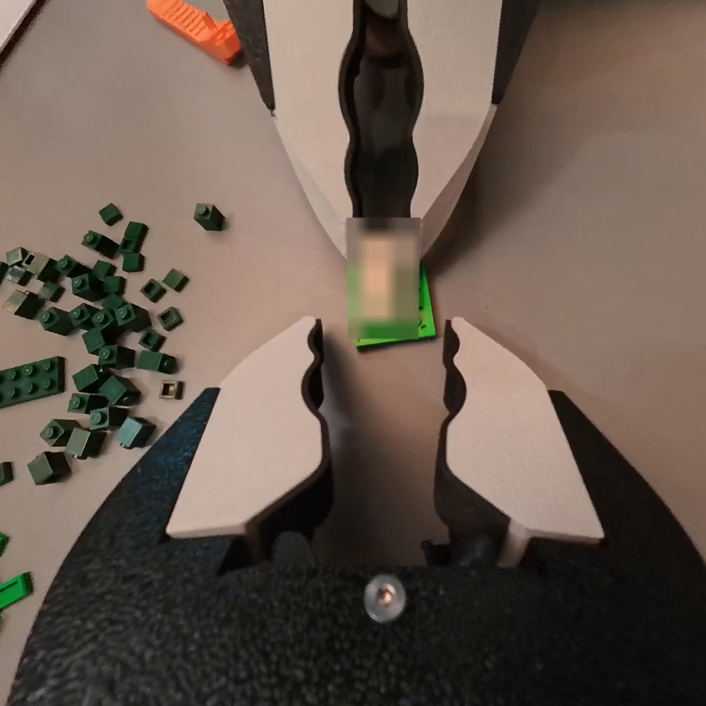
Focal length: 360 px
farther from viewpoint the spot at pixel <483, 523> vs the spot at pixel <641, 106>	the spot at pixel <641, 106>
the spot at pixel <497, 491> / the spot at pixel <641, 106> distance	19.0cm
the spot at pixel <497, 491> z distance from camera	6.6cm
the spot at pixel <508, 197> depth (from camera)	15.1cm
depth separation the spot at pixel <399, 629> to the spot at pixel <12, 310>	12.5cm
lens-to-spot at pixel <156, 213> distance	18.2cm
